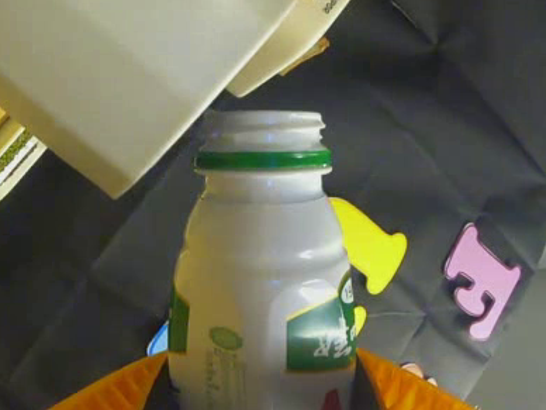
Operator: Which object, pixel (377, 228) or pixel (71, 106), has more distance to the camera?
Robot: Pixel (377, 228)
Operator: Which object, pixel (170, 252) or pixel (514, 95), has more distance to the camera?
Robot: Pixel (514, 95)
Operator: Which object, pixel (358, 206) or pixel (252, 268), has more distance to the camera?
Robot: Pixel (358, 206)
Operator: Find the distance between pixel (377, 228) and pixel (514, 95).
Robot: 79.8 centimeters
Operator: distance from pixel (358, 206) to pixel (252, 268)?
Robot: 100.8 centimeters
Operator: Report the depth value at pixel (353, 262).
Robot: 106.0 centimeters
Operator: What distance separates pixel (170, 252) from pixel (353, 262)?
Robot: 44.2 centimeters
